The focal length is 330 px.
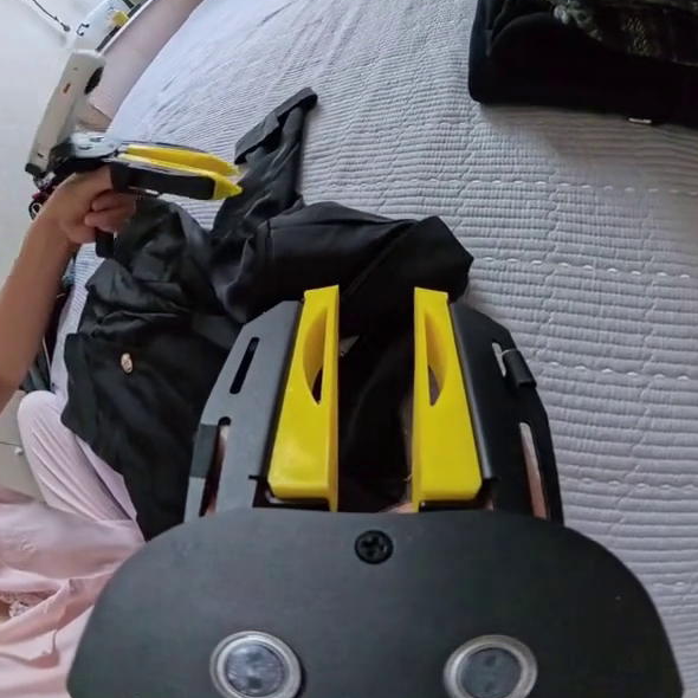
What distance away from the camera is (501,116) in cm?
22.7

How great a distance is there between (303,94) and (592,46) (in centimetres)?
35.0

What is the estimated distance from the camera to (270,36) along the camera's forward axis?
502 millimetres

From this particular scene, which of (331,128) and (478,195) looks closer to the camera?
(478,195)

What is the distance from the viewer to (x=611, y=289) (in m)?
0.173

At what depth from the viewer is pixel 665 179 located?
5.98 inches

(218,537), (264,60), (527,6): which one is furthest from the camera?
(264,60)

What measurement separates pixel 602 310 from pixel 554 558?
0.192m

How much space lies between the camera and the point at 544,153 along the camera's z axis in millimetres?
204

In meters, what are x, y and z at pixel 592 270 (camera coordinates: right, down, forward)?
(0.162, -0.047, 0.180)

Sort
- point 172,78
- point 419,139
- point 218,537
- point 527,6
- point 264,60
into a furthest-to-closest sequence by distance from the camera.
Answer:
point 172,78 > point 264,60 > point 419,139 > point 527,6 > point 218,537

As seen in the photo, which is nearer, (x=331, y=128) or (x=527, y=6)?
(x=527, y=6)

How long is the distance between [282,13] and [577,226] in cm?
85.2

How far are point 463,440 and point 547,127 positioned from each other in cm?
28.0

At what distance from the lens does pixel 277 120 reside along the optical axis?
0.360m

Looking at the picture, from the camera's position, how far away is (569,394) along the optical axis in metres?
0.179

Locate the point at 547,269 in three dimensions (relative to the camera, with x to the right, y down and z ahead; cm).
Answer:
(13.5, -5.1, 19.6)

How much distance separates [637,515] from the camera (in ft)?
0.474

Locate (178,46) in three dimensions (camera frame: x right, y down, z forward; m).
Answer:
(-0.776, -1.210, 0.916)

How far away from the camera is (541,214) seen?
201 mm

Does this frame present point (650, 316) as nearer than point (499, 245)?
Yes

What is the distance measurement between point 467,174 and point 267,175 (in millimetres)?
224

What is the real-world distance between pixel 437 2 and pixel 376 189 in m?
0.358
